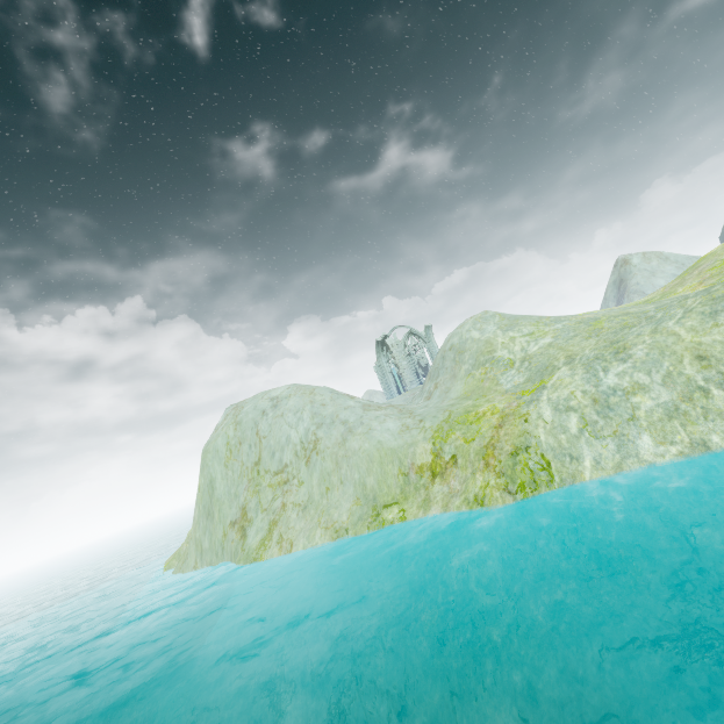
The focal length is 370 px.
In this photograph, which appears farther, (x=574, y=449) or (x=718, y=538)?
(x=574, y=449)

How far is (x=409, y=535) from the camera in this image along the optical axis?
43.4 ft

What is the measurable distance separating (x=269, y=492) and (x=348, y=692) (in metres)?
10.3

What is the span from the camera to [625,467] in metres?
10.4

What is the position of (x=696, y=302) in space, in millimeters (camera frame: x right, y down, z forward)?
(11129, -1933, 12299)

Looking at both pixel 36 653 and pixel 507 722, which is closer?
pixel 507 722

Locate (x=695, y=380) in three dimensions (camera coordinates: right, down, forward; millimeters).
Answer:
(9550, 567, 10587)

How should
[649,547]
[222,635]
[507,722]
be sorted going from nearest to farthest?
1. [507,722]
2. [649,547]
3. [222,635]

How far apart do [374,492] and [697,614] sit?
1036 cm

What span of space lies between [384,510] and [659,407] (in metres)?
9.90

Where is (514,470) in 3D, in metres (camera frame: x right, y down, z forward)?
(4.89, 3.51, 11.91)

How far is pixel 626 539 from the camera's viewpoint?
9258 mm

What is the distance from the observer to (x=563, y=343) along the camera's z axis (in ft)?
52.8

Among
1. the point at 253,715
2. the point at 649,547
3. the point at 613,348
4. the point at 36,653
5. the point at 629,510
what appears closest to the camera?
the point at 649,547

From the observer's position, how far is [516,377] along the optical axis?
16310 millimetres

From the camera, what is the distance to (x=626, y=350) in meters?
12.6

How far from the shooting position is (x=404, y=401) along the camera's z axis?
3105 centimetres

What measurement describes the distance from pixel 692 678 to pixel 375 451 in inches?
447

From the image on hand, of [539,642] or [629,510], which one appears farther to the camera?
[629,510]

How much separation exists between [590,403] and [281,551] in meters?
13.5

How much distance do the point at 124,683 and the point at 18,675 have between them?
1401cm

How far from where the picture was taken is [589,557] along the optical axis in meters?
9.44

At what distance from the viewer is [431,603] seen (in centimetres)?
1082
